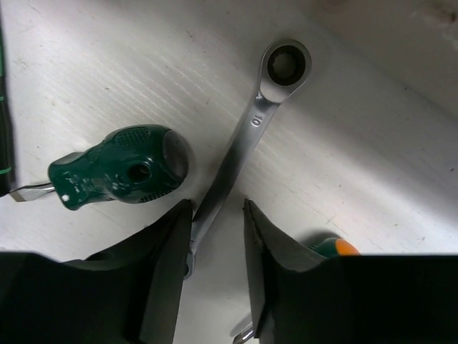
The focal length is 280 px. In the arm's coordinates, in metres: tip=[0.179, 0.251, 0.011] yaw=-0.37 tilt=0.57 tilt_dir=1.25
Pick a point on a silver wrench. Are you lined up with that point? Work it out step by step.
Silver wrench: pixel (285, 68)
Spot straight below the gripper: (217, 207)
Gap right in the image ≈ 0.031 m
Gap up in the image ≈ 0.069 m
Image right, in the arm's axes = (cos(yaw), sin(yaw)) = (cos(-0.37), sin(-0.37)) = (0.932, -0.362)
Image up, in the arm's axes = (-sin(yaw), cos(yaw)) = (0.362, 0.932)
Move = gap right × image right + gap up × image up = 0.031 × (0.932, -0.362) + 0.069 × (0.362, 0.932) = (0.054, 0.053) m
Target = tip + move = (0.179, 0.251) + (0.054, 0.053) = (0.233, 0.304) m
Length of the move = √(0.054² + 0.053²) = 0.076 m
Lined up (within 0.02 m)? 0.076 ≥ 0.02, so no
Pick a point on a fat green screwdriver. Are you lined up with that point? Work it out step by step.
Fat green screwdriver: pixel (139, 164)
Spot straight below the gripper: (217, 207)
Gap right in the image ≈ -0.028 m
Gap up in the image ≈ 0.032 m
Image right, in the arm's axes = (cos(yaw), sin(yaw)) = (cos(-0.37), sin(-0.37)) = (0.932, -0.362)
Image up, in the arm's axes = (-sin(yaw), cos(yaw)) = (0.362, 0.932)
Move = gap right × image right + gap up × image up = -0.028 × (0.932, -0.362) + 0.032 × (0.362, 0.932) = (-0.015, 0.040) m
Target = tip + move = (0.179, 0.251) + (-0.015, 0.040) = (0.164, 0.291) m
Length of the move = √((-0.015)² + 0.040²) = 0.043 m
Lined up (within 0.02 m)? 0.043 ≥ 0.02, so no
